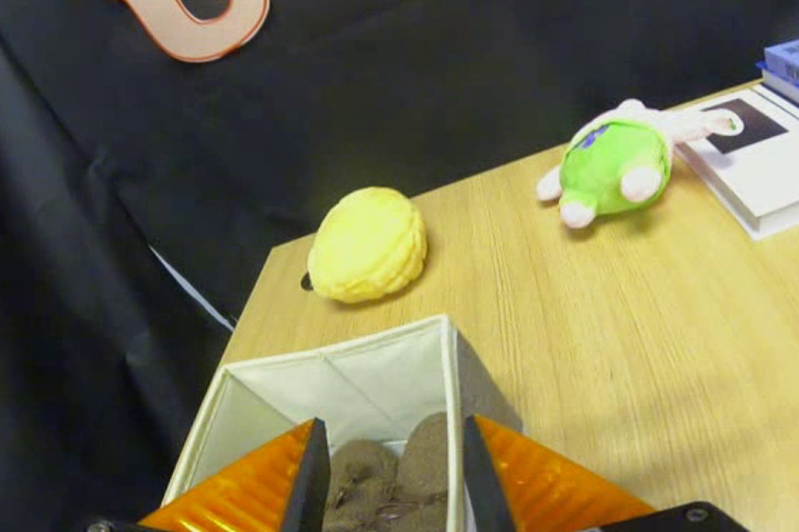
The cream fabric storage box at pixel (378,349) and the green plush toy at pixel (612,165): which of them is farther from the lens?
green plush toy
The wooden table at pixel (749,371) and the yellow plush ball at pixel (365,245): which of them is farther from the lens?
yellow plush ball
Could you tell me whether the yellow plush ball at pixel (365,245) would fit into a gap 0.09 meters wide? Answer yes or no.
no
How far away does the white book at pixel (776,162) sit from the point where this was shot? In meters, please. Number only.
0.384
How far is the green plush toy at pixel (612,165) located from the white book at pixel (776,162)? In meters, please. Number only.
0.209
